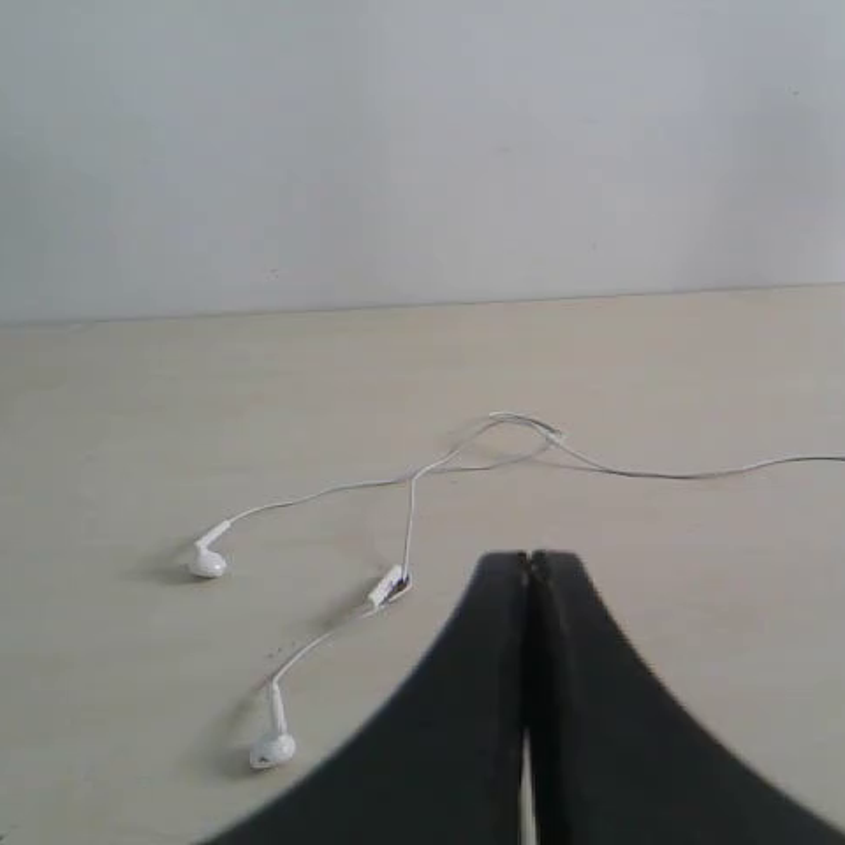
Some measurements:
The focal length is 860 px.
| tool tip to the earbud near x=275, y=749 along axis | 16 cm |
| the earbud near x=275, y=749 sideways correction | left 10 cm |
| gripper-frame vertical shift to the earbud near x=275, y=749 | down 18 cm |
